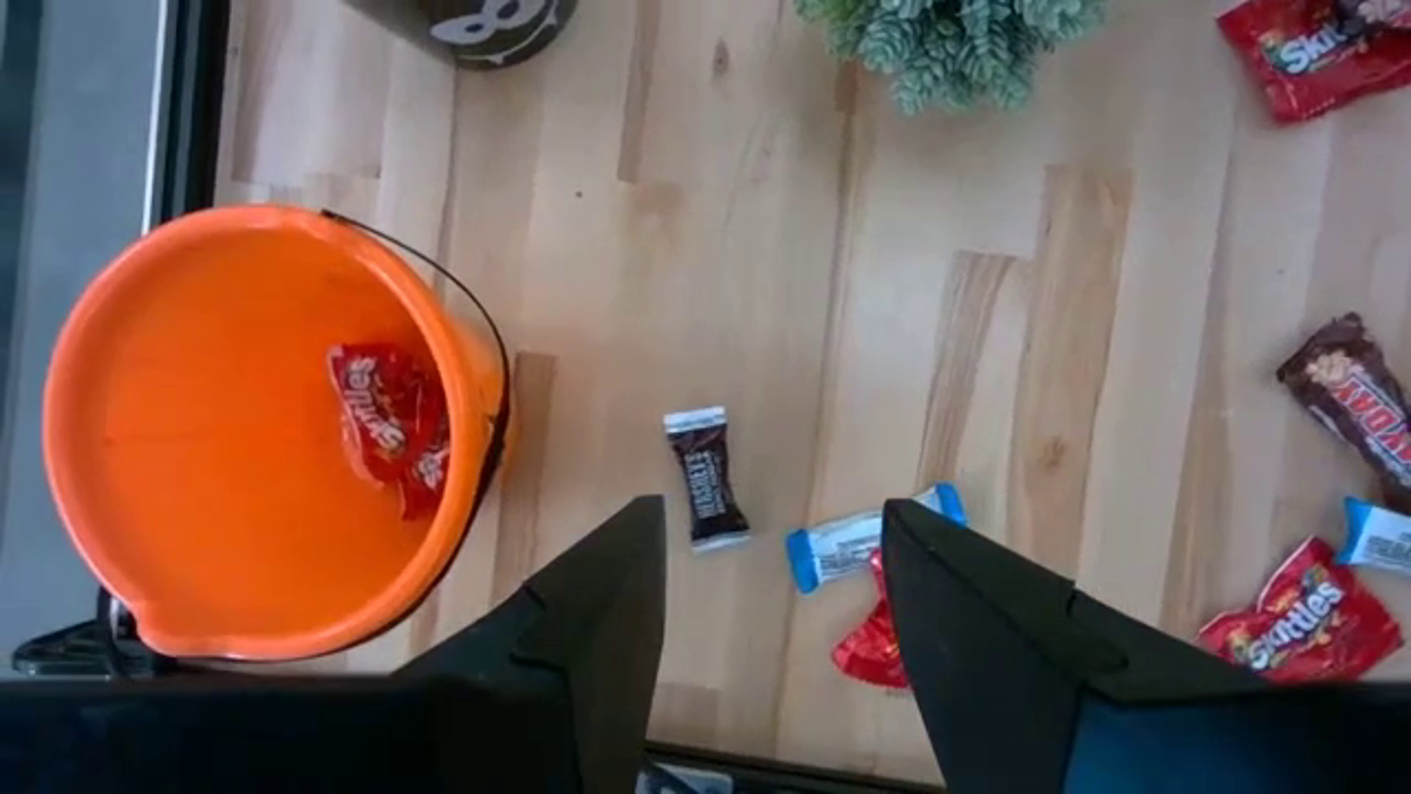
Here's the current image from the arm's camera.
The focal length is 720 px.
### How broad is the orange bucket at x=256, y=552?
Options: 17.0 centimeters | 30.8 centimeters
17.0 centimeters

